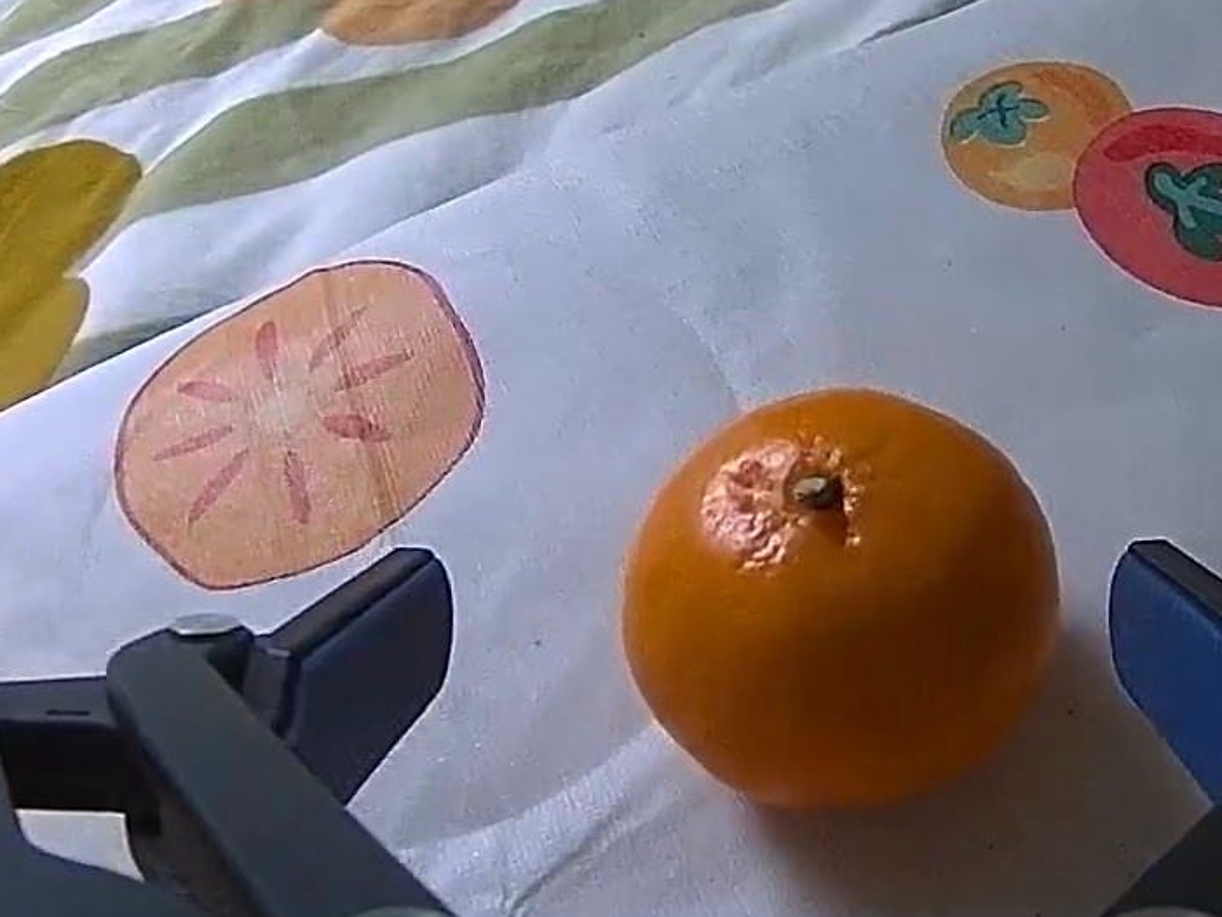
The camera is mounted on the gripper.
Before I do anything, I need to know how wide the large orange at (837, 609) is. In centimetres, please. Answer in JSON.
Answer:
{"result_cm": 5.7}
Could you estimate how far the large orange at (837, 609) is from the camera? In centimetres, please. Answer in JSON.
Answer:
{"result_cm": 15.6}
